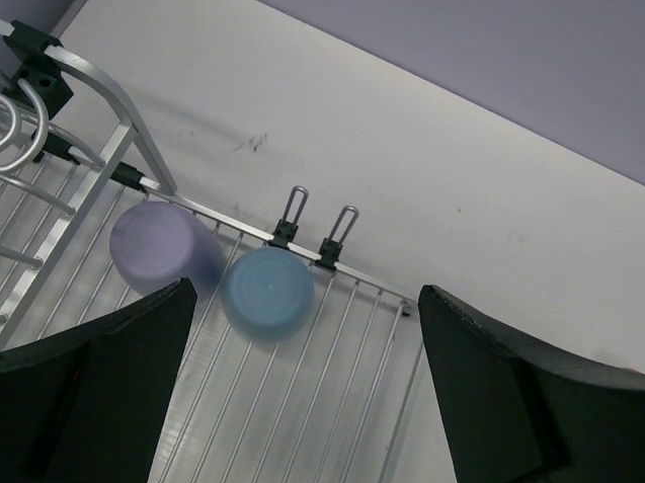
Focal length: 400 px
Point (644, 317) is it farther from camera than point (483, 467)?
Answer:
Yes.
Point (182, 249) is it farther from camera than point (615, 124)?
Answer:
No.
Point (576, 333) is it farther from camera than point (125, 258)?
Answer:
Yes.
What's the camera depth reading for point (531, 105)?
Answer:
~47.4 centimeters.
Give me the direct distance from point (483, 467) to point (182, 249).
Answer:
~21.3 centimeters.
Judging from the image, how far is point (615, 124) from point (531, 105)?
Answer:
~9.3 centimeters.
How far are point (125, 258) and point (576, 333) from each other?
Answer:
~47.2 centimeters.
